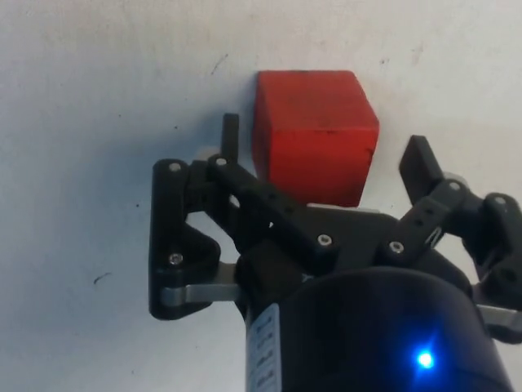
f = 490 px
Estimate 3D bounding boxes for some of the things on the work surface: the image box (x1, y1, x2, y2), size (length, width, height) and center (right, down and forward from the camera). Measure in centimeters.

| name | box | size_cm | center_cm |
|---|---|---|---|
| red cube | [253, 71, 379, 207] | [4.9, 4.5, 5.1] | [2.2, -3.0, 24.4] |

